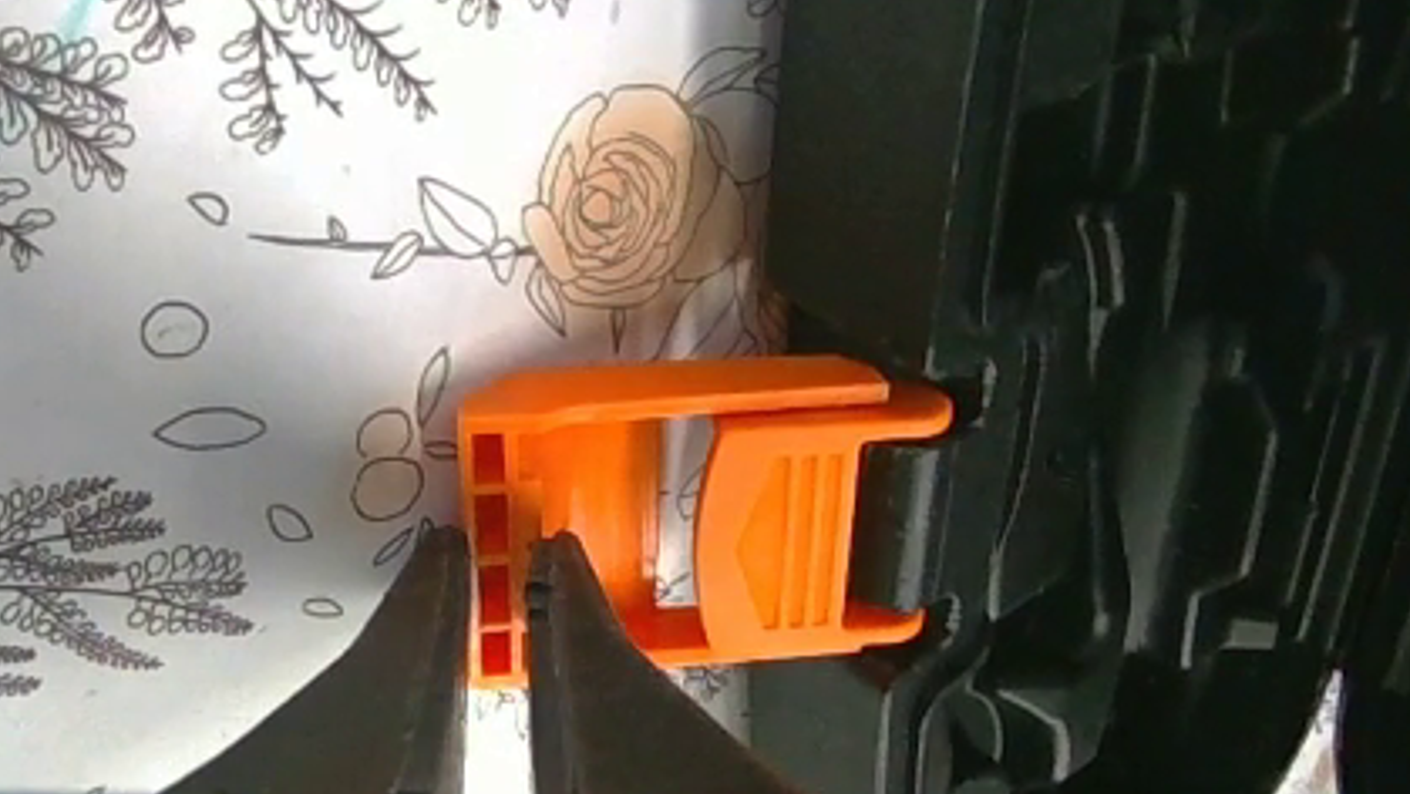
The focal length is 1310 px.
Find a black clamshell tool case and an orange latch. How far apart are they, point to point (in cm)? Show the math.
Black clamshell tool case: pixel (1186, 75), depth ≈ 12.9 cm
Orange latch: pixel (560, 445), depth ≈ 14.5 cm
Offset in the image plane ≈ 7.2 cm
Depth offset = 14.5 − 12.9 = 1.6 cm
Distance = √(offset in the image plane² + depth offset²) = √(7.2² + 1.6²) = 7.4 cm
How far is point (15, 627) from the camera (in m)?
0.121
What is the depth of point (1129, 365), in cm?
14.0
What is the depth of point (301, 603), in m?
0.140
